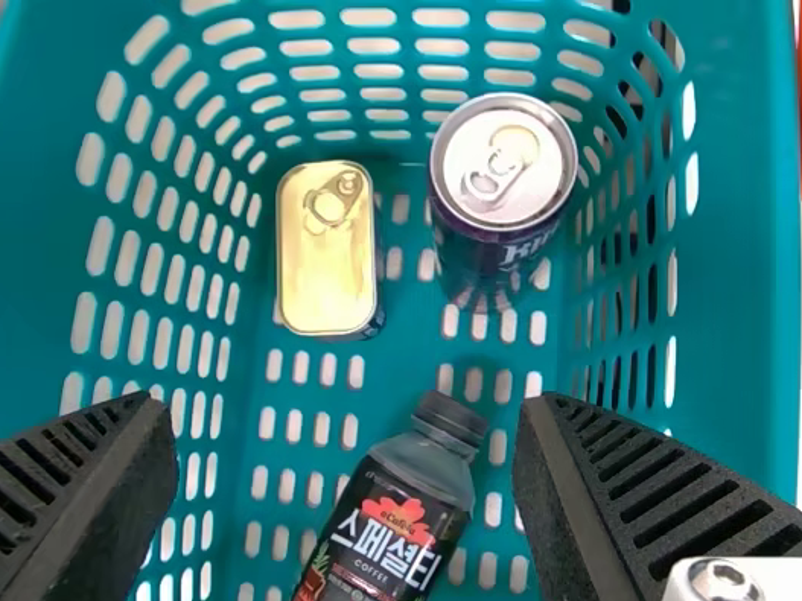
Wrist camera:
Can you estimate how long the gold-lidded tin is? About 103 mm.
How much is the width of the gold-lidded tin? Around 56 mm across.
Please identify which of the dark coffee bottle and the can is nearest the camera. The can is closer.
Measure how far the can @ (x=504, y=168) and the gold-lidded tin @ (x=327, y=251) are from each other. That's roughly 135 mm.
